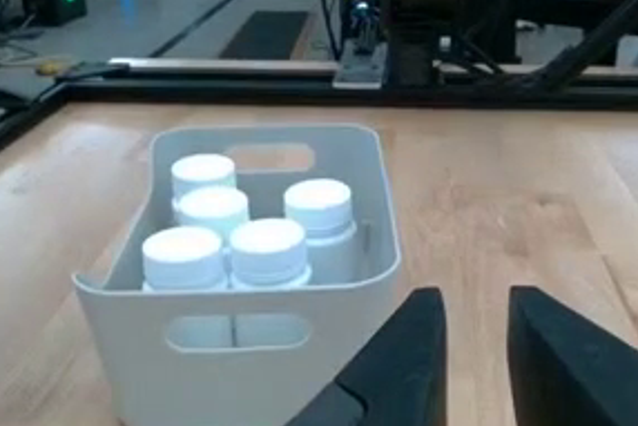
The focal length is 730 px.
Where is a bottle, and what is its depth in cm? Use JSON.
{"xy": [320, 197], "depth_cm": 37.3}
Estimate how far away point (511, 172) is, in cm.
61.5
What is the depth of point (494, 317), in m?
0.424
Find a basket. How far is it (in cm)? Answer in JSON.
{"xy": [190, 391], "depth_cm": 33.4}
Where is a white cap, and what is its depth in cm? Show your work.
Pixel: (181, 250)
Edges: (143, 260), (221, 255)
Span in the image = √((221 - 143)² + (260 - 255)²) = 78 px
True span ≈ 3.5 cm
Distance from the camera = focal length · true span / span in the image = 730 · 3.5 / 78 = 32.8 cm
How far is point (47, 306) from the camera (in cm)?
42.7
